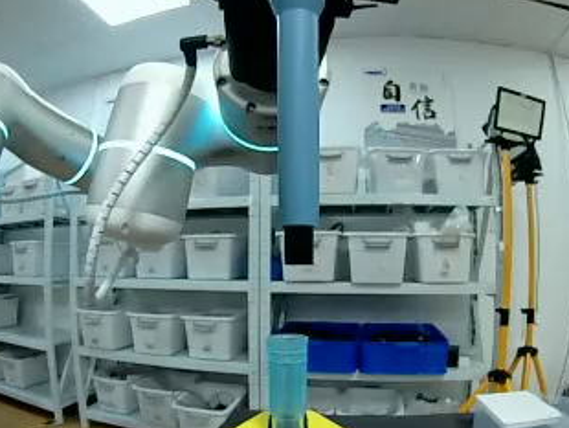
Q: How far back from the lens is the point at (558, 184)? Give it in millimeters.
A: It's roughly 2113 mm from the lens.
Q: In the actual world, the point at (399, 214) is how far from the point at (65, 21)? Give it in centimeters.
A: I'd say 255.3 cm.
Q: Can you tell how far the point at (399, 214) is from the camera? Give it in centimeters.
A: 215.0 cm, roughly.
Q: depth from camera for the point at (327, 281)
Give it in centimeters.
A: Roughly 178.2 cm.
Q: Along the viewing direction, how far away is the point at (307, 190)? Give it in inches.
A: 3.8 in.
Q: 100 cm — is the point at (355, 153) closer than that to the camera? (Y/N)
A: N.
